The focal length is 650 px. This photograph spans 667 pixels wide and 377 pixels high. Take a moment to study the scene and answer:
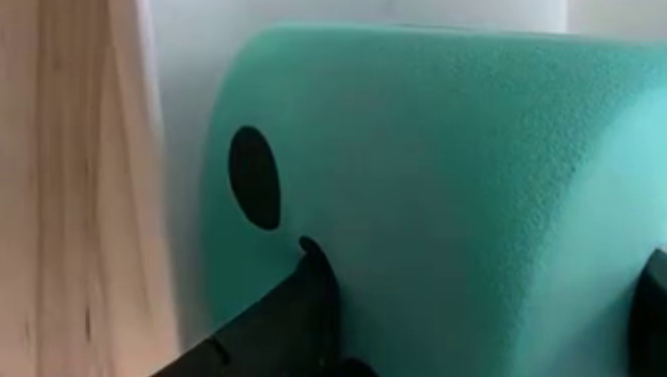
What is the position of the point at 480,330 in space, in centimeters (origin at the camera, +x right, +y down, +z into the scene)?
(1.7, 1.6, 7.4)

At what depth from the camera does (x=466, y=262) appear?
0.243 feet

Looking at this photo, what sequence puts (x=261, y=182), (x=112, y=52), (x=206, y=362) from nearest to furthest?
(x=206, y=362) < (x=261, y=182) < (x=112, y=52)

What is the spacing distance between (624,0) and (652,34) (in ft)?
0.043

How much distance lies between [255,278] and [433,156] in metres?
0.045

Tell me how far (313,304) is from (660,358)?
0.046m

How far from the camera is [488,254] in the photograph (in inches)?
2.86

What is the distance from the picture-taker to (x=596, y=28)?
17.5 centimetres

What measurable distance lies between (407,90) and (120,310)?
98mm

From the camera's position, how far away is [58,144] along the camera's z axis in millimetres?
139

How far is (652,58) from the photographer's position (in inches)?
3.20

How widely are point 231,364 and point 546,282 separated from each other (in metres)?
0.036

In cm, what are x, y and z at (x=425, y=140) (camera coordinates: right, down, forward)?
(1.1, -0.6, 7.6)

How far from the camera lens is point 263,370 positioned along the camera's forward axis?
0.069 m

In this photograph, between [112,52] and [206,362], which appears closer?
[206,362]

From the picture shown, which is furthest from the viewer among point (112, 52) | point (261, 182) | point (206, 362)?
point (112, 52)

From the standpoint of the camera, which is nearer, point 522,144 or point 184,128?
point 522,144

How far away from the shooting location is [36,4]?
0.132 meters

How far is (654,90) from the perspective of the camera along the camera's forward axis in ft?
0.258

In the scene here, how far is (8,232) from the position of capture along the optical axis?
13.8 cm

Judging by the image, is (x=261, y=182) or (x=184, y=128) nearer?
(x=261, y=182)

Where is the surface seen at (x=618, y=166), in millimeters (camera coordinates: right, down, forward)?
(35, -3, 76)

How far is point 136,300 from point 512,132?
0.347 feet
